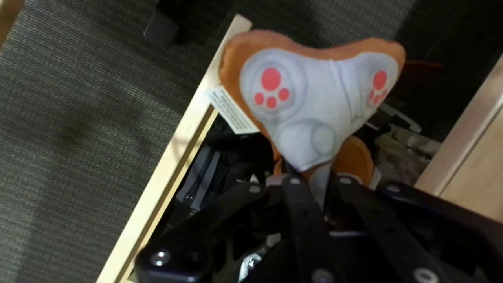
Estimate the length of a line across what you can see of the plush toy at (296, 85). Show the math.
Real span ≈ 7.3 cm
Endpoints: (227, 43), (361, 125)
Apparent span = √((361 - 227)² + (125 - 43)²) = 157 px
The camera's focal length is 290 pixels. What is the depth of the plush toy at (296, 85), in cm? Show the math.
Depth = focal length · real span / apparent span = 290 · 7.3 / 157 = 13.5 cm
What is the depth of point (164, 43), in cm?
88.8
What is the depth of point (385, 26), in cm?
95.0
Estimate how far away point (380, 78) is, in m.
0.14
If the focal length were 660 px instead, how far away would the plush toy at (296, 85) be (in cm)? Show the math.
Depth = focal length · real span / apparent span = 660 · 7.3 / 157 = 30.7 cm
